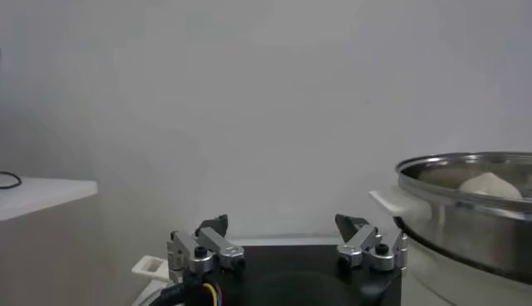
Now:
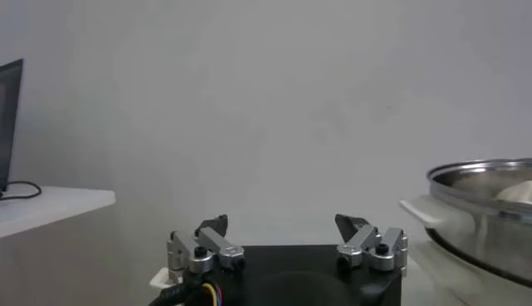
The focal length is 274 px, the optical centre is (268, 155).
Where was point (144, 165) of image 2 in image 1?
[127, 157]
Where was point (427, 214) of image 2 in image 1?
[393, 204]
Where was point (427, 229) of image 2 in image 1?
[394, 218]
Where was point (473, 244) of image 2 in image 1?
[432, 230]
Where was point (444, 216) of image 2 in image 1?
[407, 206]
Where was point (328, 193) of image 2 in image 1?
[309, 185]
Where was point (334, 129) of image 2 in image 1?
[315, 123]
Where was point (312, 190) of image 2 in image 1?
[293, 182]
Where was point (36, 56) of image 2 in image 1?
[13, 43]
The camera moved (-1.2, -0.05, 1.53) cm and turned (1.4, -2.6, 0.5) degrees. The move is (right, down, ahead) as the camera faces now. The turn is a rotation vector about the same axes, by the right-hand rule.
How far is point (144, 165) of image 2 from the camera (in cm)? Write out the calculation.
In image 1: (127, 157)
Lens distortion: small
Corrected for the turn = (127, 157) rotated by (-1.4, 2.6, -0.5) degrees = (142, 165)
Disparity in x = 142 - 144 = -2 px, too small to triangulate
Depth ≈ 69.0 cm
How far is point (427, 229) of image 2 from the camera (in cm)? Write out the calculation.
In image 1: (394, 218)
Lens distortion: small
Corrected for the turn = (394, 218) rotated by (-1.4, 2.6, -0.5) degrees = (411, 225)
Disparity in x = 411 - 427 = -16 px
Pixels from centre = 411 - 268 = 143 px
Depth = (focal length * move right - pixels from centre * move ahead) / disparity = (274 * (-1.2) - 143 * 1.53) / (-16) = (-328.8 - 218.79) / (-16) = -547.59 / (-16) = 34.2 cm
